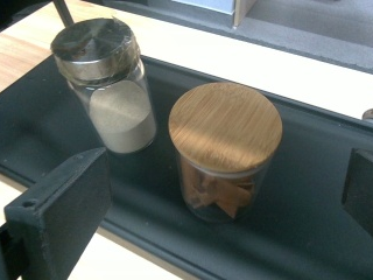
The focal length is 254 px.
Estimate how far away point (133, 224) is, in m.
0.202
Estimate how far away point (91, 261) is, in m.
0.197
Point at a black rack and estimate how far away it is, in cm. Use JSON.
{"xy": [317, 232], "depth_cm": 20.0}
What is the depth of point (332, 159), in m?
0.239
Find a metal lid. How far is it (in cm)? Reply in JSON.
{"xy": [95, 50], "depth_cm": 16.4}
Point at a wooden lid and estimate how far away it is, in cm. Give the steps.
Location: (225, 125)
Edges: (170, 127), (281, 127)
Apparent size = 281 - 170 = 111 px
Real size ≈ 6.5 cm
Distance from the camera = focal length * real size / apparent size = 254 * 6.5 / 111 = 14.9 cm
